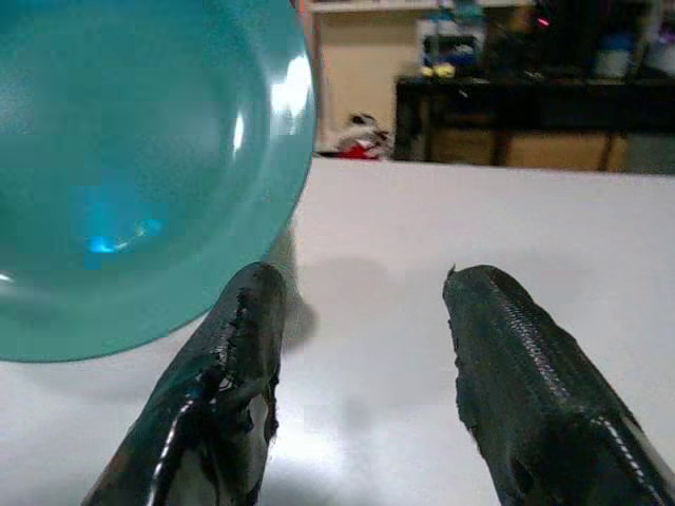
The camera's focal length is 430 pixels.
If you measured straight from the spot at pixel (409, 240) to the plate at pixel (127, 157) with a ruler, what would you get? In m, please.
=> roughly 0.351m
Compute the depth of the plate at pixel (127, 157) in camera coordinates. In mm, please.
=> I'd estimate 188mm.
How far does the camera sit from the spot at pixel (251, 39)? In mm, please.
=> Roughly 208mm.
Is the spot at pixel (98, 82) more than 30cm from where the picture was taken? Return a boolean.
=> False
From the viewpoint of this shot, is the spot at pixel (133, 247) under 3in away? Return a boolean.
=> False
